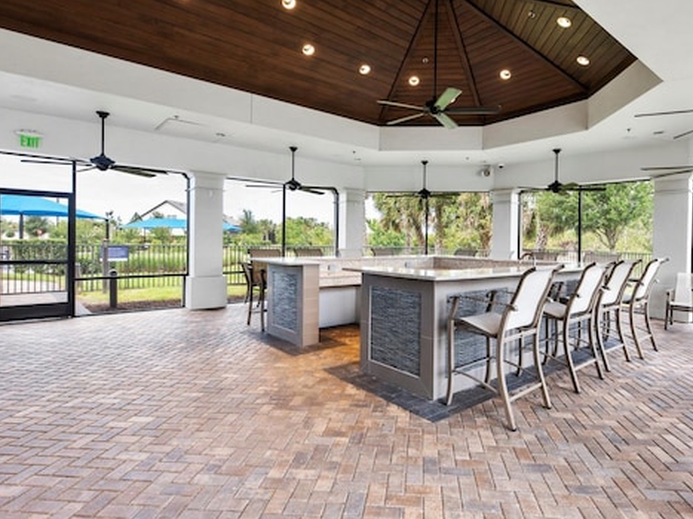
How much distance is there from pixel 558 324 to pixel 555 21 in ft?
12.4

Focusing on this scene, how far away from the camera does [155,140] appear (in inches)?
291

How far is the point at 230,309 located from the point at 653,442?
6.82m

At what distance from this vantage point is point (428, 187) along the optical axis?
968 cm

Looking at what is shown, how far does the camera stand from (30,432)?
303 cm

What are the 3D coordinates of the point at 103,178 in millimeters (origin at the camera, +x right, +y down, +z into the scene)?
(-4127, -1412, 7470)

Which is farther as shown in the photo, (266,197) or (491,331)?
(266,197)

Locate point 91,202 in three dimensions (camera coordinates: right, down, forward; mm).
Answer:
(-4237, -983, 7351)

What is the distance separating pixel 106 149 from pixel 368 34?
4589 mm

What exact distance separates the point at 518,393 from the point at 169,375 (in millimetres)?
3154

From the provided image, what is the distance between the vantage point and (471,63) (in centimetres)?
656

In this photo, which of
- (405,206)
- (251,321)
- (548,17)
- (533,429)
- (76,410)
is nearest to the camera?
(533,429)

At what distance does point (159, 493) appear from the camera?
2.27 m

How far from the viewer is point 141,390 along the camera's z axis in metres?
3.74

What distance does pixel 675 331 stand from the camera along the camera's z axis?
18.8 ft

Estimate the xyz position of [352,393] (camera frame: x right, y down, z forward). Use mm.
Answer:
(72, 1132, 3530)

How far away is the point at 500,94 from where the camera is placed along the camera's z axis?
695 centimetres

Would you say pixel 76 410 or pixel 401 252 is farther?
pixel 401 252

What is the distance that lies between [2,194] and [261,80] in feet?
13.8

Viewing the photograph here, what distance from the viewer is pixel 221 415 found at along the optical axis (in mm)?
3182

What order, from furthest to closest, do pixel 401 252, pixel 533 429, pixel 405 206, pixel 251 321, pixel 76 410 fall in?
pixel 405 206 → pixel 401 252 → pixel 251 321 → pixel 76 410 → pixel 533 429

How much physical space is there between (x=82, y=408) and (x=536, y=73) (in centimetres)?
708

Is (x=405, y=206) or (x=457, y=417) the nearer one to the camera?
(x=457, y=417)
